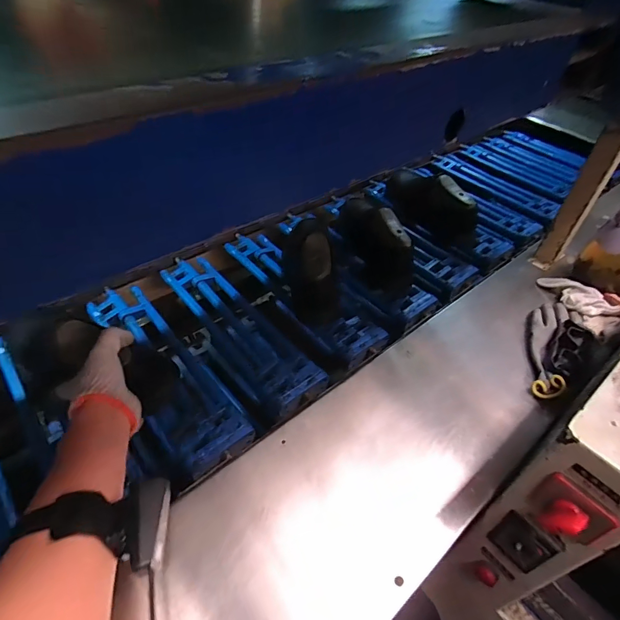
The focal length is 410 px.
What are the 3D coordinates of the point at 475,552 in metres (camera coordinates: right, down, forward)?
(0.231, 0.340, 0.573)

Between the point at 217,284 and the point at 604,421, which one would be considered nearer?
the point at 604,421

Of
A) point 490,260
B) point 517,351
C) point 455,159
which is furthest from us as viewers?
point 455,159

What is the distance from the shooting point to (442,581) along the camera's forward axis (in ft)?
2.188

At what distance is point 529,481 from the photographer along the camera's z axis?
438mm

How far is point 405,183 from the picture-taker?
1.006 m

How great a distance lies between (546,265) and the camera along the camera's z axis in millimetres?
828

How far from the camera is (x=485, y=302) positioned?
73.8 centimetres

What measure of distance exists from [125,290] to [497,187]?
1022 mm

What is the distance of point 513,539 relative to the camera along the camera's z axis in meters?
0.489

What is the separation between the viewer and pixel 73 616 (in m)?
0.273

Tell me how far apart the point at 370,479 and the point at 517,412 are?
0.246m

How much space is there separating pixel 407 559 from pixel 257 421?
1.297 feet

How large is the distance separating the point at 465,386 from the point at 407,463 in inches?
6.32

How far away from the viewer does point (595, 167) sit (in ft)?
2.323

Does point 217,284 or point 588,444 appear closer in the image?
point 588,444

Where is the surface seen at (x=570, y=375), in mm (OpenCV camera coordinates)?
(378, 95, 594)

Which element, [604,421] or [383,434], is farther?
[383,434]

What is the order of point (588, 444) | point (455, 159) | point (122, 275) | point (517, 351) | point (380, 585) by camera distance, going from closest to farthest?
1. point (588, 444)
2. point (380, 585)
3. point (517, 351)
4. point (122, 275)
5. point (455, 159)

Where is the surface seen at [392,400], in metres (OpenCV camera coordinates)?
(0.118, 0.129, 0.582)

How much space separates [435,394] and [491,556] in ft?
0.724

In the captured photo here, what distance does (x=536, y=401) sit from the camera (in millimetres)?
595

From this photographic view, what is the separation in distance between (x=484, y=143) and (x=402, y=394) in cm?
115.0
